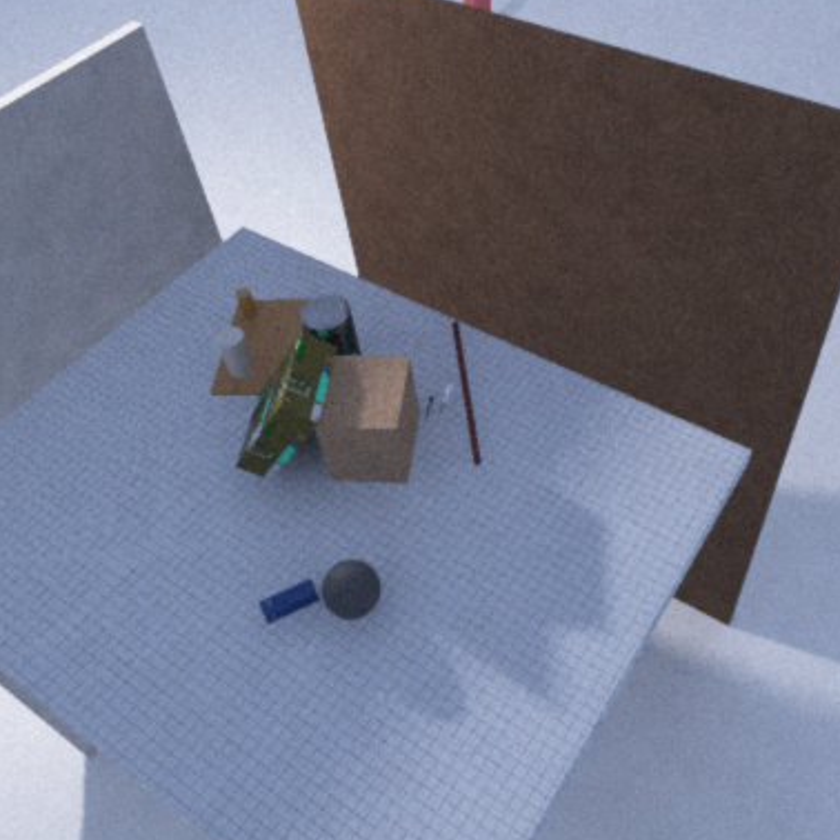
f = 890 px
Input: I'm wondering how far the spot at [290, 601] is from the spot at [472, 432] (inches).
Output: 12.5 inches
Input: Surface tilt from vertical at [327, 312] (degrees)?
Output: 88 degrees
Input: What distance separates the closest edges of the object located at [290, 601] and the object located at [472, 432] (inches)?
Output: 9.8 inches
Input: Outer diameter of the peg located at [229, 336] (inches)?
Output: 1.5 inches
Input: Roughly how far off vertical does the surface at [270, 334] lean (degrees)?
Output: 90 degrees
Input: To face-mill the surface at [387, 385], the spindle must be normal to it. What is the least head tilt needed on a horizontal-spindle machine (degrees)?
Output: 90 degrees
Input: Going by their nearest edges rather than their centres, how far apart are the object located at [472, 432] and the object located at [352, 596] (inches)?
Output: 7.8 inches
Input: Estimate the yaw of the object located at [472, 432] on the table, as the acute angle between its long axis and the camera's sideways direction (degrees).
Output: 85 degrees
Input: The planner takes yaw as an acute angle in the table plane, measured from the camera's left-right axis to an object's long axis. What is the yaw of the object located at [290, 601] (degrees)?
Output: 24 degrees
